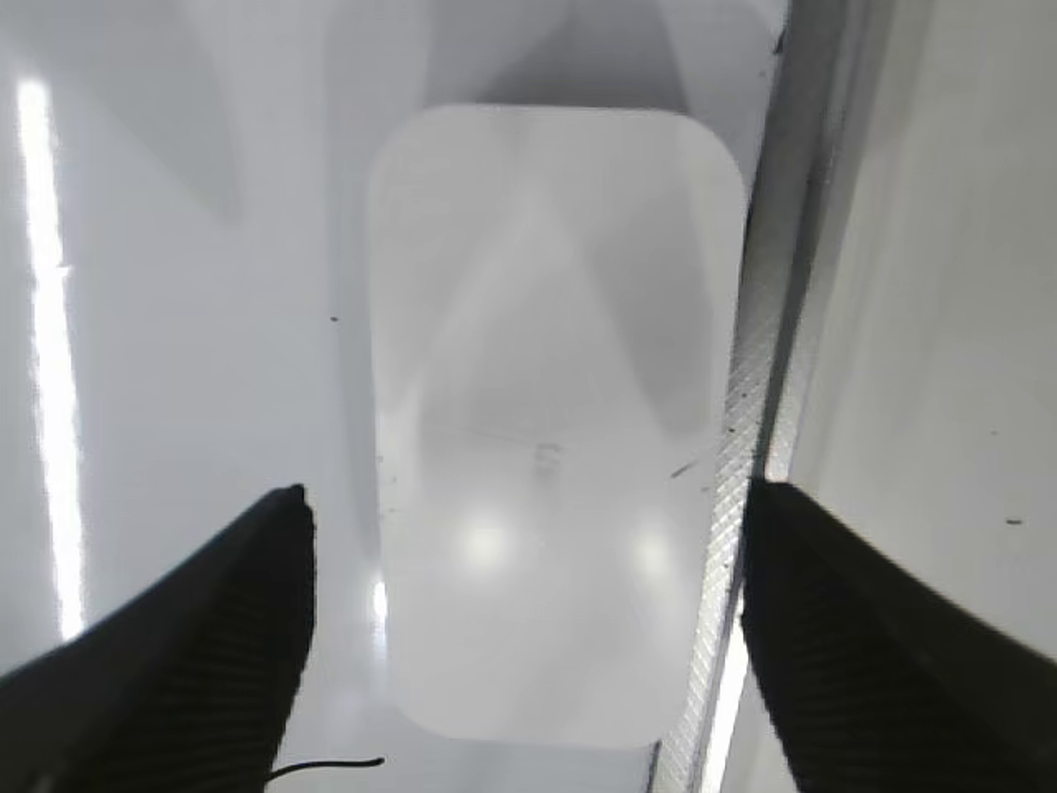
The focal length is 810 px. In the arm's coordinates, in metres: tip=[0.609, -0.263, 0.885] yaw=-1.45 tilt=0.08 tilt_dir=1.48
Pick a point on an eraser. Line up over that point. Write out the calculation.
Eraser: pixel (555, 413)
Spot straight below the gripper: (531, 466)
Error right in the picture ≈ 0.004 m
Error up in the picture ≈ 0.011 m
Picture right, in the arm's axes = (cos(yaw), sin(yaw)) = (cos(-1.45), sin(-1.45)) = (0.121, -0.993)
Picture up, in the arm's axes = (-sin(yaw), cos(yaw)) = (0.993, 0.121)
Move = error right × picture right + error up × picture up = 0.004 × (0.121, -0.993) + 0.011 × (0.993, 0.121) = (0.011, -0.003) m
Goal = tip + move = (0.609, -0.263) + (0.011, -0.003) = (0.620, -0.266) m
Length of the move = √(0.011² + (-0.003)²) = 0.011 m
Lined up before the move (within 0.02 m)? 0.011 < 0.02, so yes
